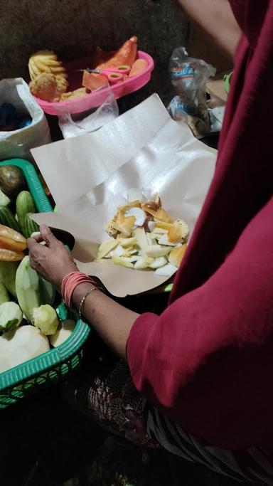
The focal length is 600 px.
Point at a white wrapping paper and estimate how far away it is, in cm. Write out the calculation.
Location: (119, 171)
Endpoints: (72, 233), (185, 124)
Apparent size = √((185 - 72)² + (233 - 124)²) = 157 px
True size ≈ 32.3 cm
Distance = focal length × true size / apparent size = 600 × 32.3 / 157 = 123.4 cm
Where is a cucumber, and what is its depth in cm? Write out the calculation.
Location: (24, 211)
Endpoints: (23, 191), (28, 237)
Apparent size = √((28 - 23)² + (237 - 191)²) = 46 px
True size ≈ 9.3 cm
Distance = focal length × true size / apparent size = 600 × 9.3 / 46 = 121.3 cm
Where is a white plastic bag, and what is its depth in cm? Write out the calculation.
Location: (88, 118)
Endpoints: (61, 129), (117, 106)
Apparent size = √((117 - 61)² + (129 - 106)²) = 61 px
True size ≈ 13.3 cm
Distance = focal length × true size / apparent size = 600 × 13.3 / 61 = 130.8 cm
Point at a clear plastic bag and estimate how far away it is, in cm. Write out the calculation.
Location: (190, 90)
Endpoints: (183, 47), (196, 135)
Apparent size = √((196 - 183)² + (135 - 47)²) = 89 px
True size ≈ 21.1 cm
Distance = focal length × true size / apparent size = 600 × 21.1 / 89 = 142.2 cm
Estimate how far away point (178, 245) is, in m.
1.143
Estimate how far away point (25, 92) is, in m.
1.284
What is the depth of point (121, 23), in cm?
142.1
